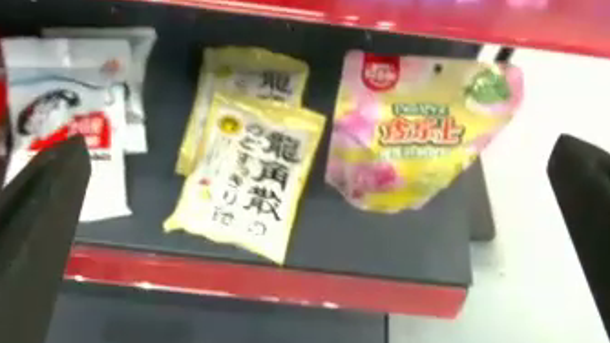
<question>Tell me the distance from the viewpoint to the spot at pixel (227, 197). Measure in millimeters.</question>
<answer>The depth is 627 millimeters.</answer>
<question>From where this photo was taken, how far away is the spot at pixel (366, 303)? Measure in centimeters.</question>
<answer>Around 67.6 centimeters.</answer>
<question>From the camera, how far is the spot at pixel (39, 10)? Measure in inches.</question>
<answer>The spot at pixel (39, 10) sits about 28.2 inches away.</answer>
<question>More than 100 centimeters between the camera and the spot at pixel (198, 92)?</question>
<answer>no</answer>
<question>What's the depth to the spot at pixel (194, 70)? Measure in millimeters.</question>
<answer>The camera is 727 millimeters from the spot at pixel (194, 70).</answer>
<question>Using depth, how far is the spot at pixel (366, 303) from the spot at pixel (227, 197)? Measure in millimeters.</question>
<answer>Roughly 198 millimeters.</answer>
